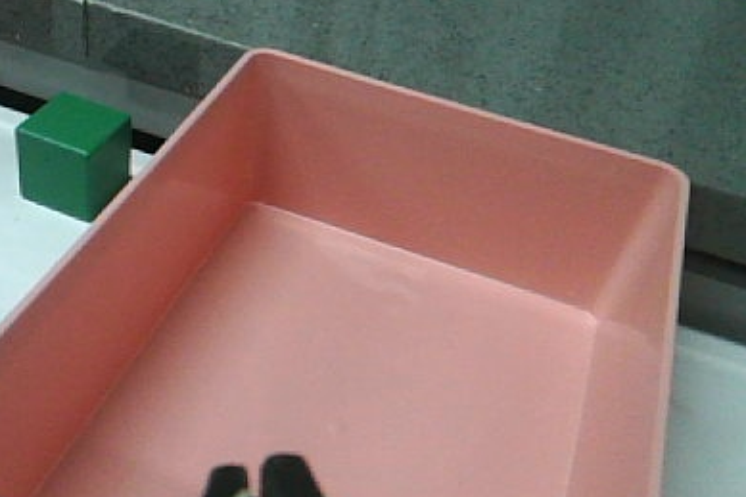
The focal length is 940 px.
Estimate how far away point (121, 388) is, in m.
0.46
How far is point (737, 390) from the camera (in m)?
0.51
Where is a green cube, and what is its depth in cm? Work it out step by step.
Pixel: (73, 144)
Opposite edges: (51, 208), (91, 102)
Size in the image = sqrt((91 - 51)**2 + (208 - 102)**2) = 113 px
Physical size ~ 6.7 cm
Depth = focal length * physical size / size in the image = 940 * 6.7 / 113 = 55.7 cm
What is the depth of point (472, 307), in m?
0.53
